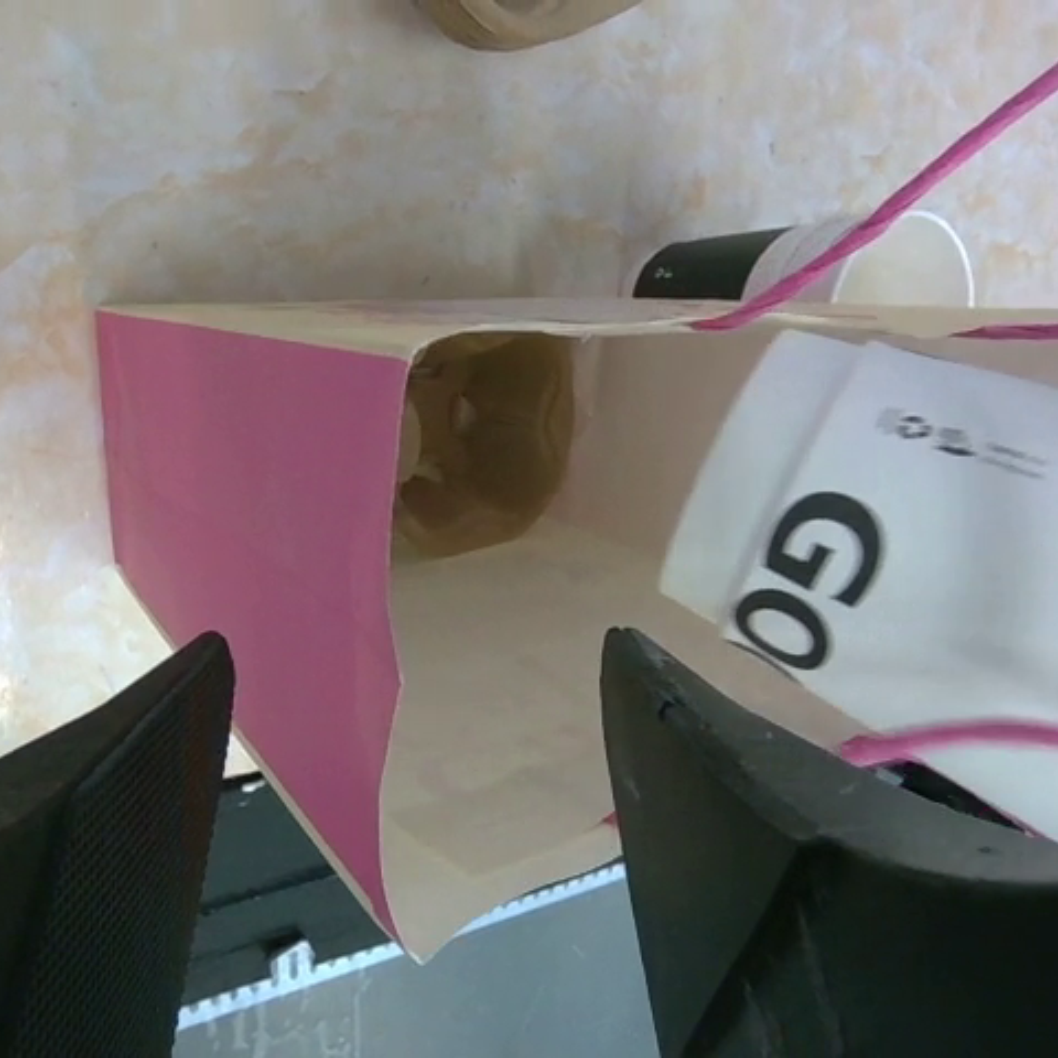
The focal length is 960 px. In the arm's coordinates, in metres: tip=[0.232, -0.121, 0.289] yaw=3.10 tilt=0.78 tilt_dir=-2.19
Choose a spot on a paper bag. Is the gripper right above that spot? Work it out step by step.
Paper bag: pixel (243, 541)
Going straight down, the gripper lands at: (335, 597)
Error right in the picture ~ -0.002 m
Error up in the picture ~ 0.000 m
Picture right, in the arm's axes = (cos(yaw), sin(yaw)) = (cos(3.10), sin(3.10)) = (-0.999, 0.042)
Picture up, in the arm's axes = (-sin(yaw), cos(yaw)) = (-0.042, -0.999)
Move = error right * picture right + error up * picture up = -0.002 * (-0.999, 0.042) + 0.000 * (-0.042, -0.999) = (0.002, 0.000) m
Goal = tip + move = (0.232, -0.121) + (0.002, 0.000) = (0.234, -0.121) m
Distance to move = sqrt(0.002**2 + 0.000**2) = 0.002 m
Lined up (within 0.02 m)? 0.002 < 0.02, so yes
